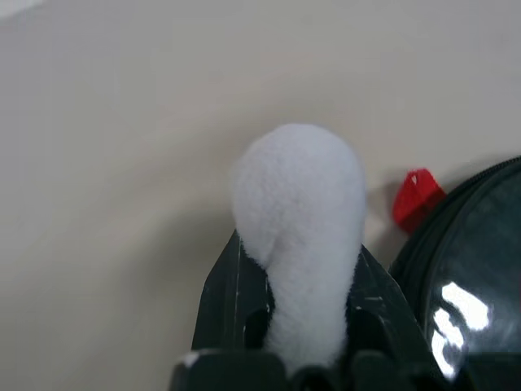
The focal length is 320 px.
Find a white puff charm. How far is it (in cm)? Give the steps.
Location: (299, 205)
Opposite edges: (245, 249), (359, 249)
Apparent span = 359 - 245 = 114 px
True span ≈ 2.4 cm
Depth = focal length * true span / apparent span = 320 * 2.4 / 114 = 6.7 cm
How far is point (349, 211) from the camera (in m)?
0.066
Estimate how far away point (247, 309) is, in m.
0.058
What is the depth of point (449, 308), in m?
0.107
